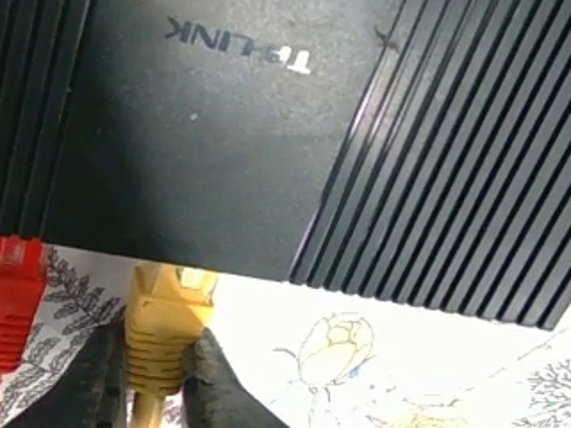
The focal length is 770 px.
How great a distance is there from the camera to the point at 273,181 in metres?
0.11

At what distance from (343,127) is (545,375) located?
105 mm

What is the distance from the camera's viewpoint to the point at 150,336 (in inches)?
5.06

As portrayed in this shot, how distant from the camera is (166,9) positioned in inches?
3.80

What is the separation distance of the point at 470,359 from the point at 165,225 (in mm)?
93

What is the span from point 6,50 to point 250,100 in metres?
0.03

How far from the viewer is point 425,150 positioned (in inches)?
4.47

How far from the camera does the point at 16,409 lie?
14.7 cm

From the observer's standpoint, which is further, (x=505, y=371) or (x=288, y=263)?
(x=505, y=371)

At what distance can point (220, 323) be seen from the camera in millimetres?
152

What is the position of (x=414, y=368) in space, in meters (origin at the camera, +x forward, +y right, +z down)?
(0.173, 0.027, 0.034)

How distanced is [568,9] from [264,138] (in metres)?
0.04

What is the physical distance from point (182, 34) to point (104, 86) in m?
0.01

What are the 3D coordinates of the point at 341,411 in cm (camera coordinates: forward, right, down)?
(17.3, 1.2, 4.4)

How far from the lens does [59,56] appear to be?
0.315ft

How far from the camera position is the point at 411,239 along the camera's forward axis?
0.12 m

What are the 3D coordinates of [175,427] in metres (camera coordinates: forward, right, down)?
(0.162, -0.024, 0.046)

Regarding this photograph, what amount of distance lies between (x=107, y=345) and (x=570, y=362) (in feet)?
0.37

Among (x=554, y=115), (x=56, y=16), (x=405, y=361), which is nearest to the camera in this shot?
(x=56, y=16)

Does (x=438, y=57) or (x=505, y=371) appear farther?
(x=505, y=371)

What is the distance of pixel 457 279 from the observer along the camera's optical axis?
0.13 meters

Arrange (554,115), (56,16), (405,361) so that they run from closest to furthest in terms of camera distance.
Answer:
(56,16), (554,115), (405,361)

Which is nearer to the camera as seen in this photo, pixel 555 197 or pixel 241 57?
pixel 241 57
